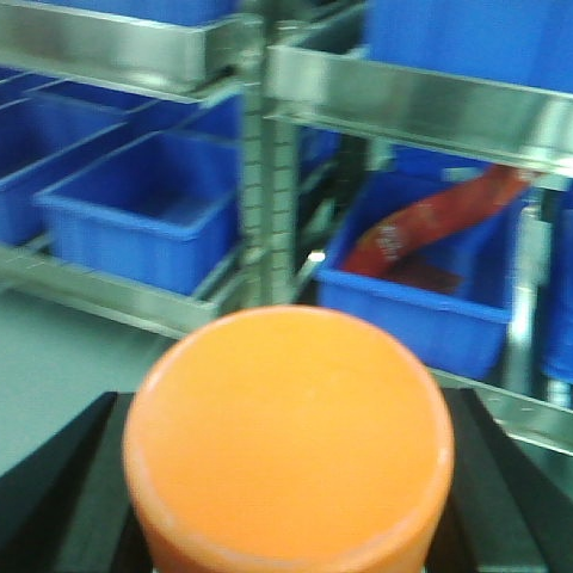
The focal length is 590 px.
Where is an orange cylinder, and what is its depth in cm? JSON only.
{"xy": [287, 431], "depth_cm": 8.4}
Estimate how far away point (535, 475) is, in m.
0.09
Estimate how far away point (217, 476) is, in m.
0.08
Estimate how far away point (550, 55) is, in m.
0.68
